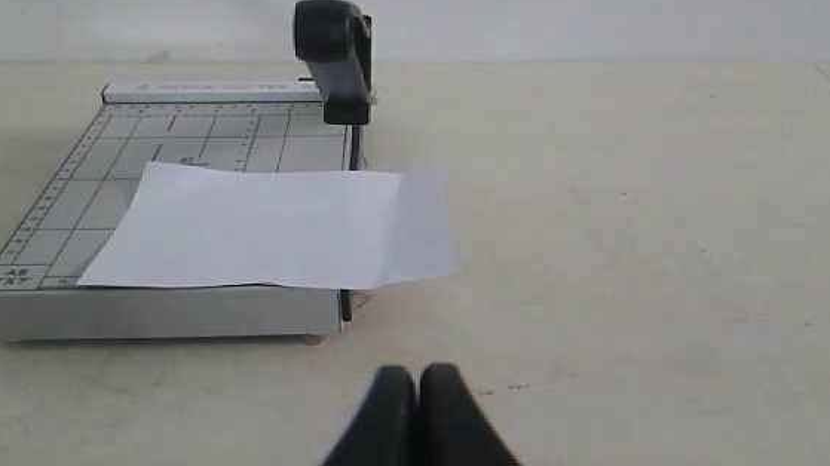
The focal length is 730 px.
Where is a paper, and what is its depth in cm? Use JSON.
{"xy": [198, 226], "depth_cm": 40.0}
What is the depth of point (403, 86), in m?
0.634
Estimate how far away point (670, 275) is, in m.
0.427
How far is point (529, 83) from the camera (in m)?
0.635
